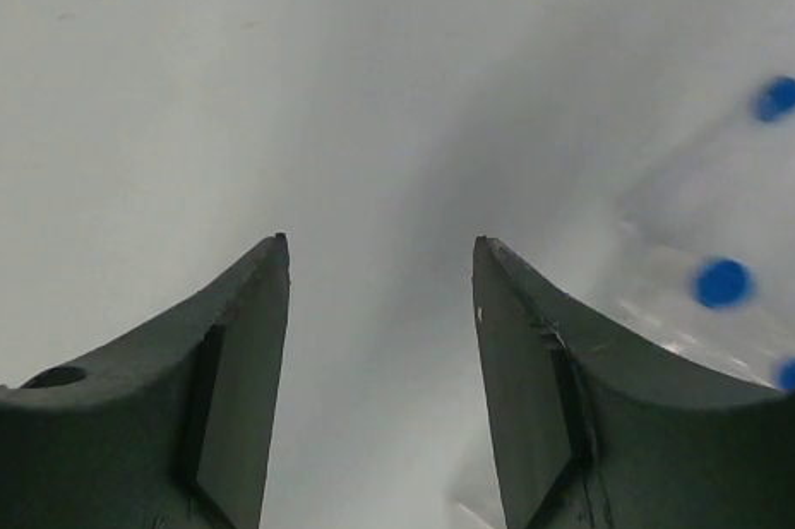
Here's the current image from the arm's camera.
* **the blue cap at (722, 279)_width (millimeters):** 22
